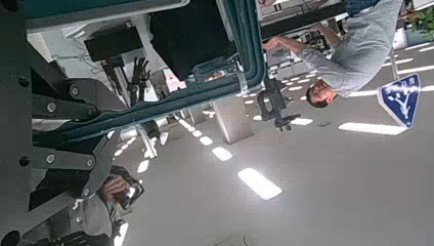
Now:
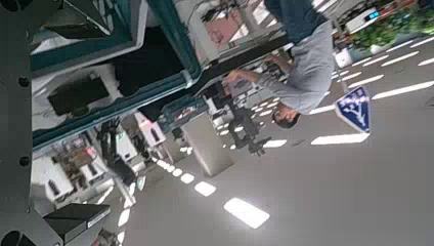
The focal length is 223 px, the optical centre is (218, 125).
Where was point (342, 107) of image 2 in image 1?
[386, 94]
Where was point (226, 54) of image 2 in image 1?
[269, 18]
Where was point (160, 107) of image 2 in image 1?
[191, 66]
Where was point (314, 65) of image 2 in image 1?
[369, 41]
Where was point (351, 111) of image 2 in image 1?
[396, 100]
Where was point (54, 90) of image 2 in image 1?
[91, 35]
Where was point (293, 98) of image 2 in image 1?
[335, 77]
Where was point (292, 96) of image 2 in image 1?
[334, 74]
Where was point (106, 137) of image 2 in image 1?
[136, 89]
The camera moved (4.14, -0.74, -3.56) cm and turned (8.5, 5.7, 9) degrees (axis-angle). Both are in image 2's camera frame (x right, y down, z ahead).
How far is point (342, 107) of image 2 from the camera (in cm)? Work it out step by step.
In image 1: (386, 94)
Lens distortion: small
Corrected for the turn = (386, 94) rotated by (-8.5, -5.7, -9) degrees = (347, 106)
Disparity in x = 347 − 342 = 5 px, too small to triangulate
Depth by eye ≈ 235.5 cm
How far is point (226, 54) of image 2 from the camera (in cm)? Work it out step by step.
In image 1: (269, 18)
Lens distortion: small
Corrected for the turn = (269, 18) rotated by (-8.5, -5.7, -9) degrees = (230, 53)
Disparity in x = 230 − 226 = 4 px, too small to triangulate
Depth by eye ≈ 198.6 cm
